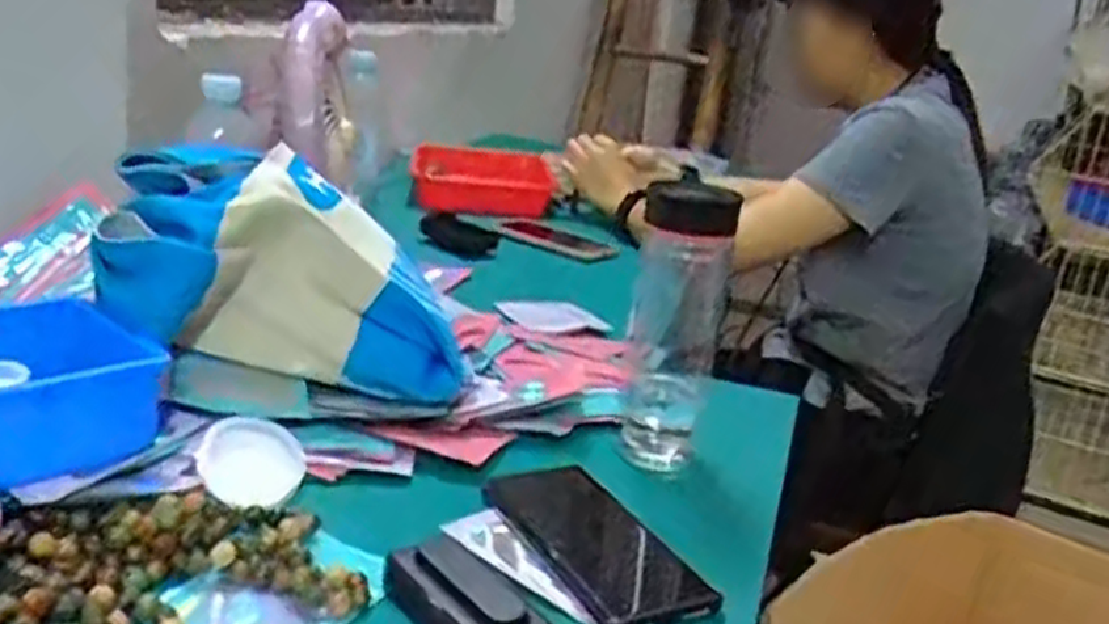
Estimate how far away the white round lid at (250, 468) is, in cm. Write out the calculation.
Edges: (195, 462), (306, 463)
True span ≈ 7.1 cm
Apparent span = √((306 − 195)² + (463 − 462)²) = 111 px
Focal length ≈ 990 px
Distance = focal length × true span / apparent span = 990 × 7.1 / 111 = 63.3 cm
